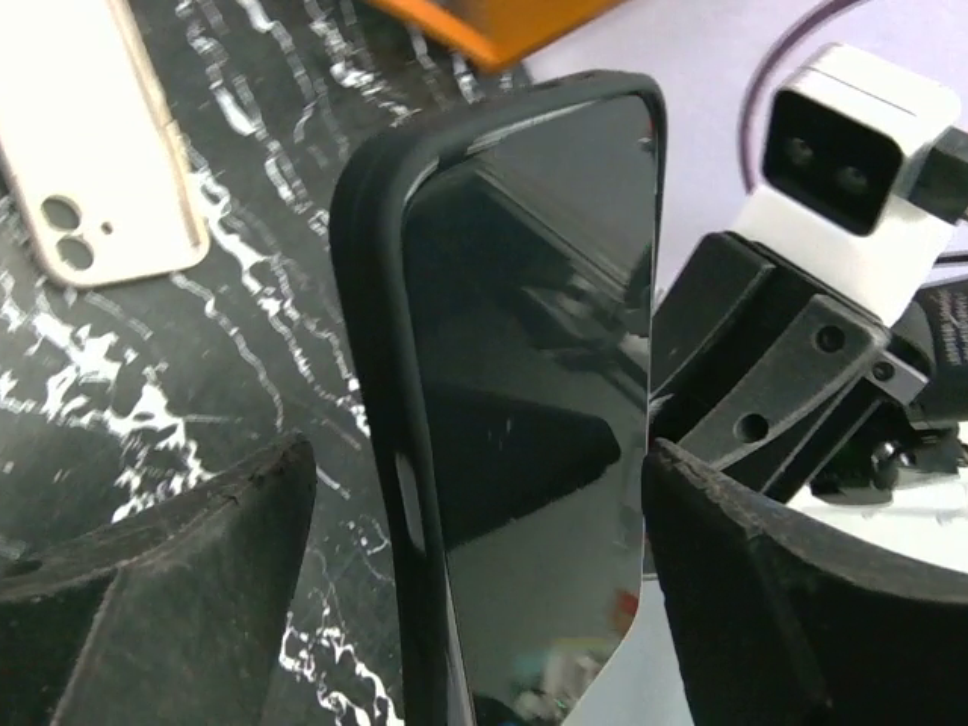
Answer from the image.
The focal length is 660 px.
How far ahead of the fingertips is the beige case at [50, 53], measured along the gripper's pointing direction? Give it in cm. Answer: About 21.1 centimetres, forward only.
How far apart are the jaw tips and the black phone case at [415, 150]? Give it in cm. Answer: 8.4 centimetres in a straight line.
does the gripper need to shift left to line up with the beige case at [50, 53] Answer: yes
